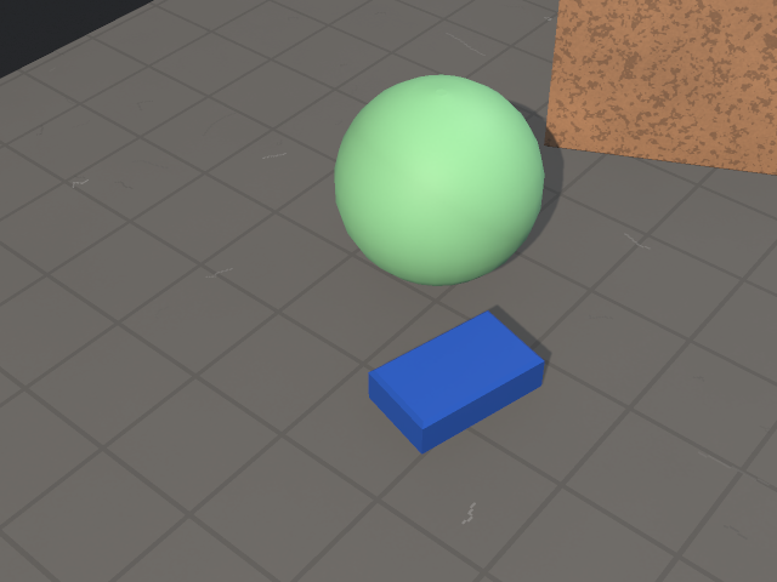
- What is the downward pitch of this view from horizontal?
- 43 degrees
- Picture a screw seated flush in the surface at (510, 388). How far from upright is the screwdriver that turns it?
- 90 degrees
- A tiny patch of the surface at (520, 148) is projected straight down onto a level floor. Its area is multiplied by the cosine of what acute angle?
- 50 degrees
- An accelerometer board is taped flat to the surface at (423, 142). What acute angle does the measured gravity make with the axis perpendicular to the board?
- 36 degrees
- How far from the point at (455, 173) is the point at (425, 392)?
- 4.7cm
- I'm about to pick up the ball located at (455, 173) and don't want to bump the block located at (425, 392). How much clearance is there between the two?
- 0.9cm
